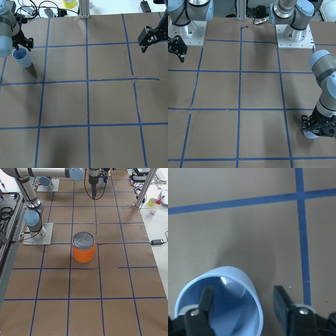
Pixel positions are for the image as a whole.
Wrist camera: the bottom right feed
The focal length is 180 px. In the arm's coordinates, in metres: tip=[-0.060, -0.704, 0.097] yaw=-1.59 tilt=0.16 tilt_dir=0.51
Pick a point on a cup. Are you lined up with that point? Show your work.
Cup: pixel (231, 277)
Where the gripper would land: (246, 277)
Gap right in the image ≈ -0.013 m
Gap up in the image ≈ 0.015 m
Image right, in the arm's axes = (cos(yaw), sin(yaw)) = (cos(-1.59), sin(-1.59)) = (-0.019, -1.000)
Image up, in the arm's axes = (-sin(yaw), cos(yaw)) = (1.000, -0.019)
Move = gap right · image right + gap up · image up = -0.013 · (-0.019, -1.000) + 0.015 · (1.000, -0.019) = (0.015, 0.013) m
Target = tip + move = (-0.060, -0.704) + (0.015, 0.013) = (-0.045, -0.691) m
Distance to move = √(0.015² + 0.013²) = 0.01985 m
Lined up (within 0.02 m)? 0.01985 < 0.02, so yes
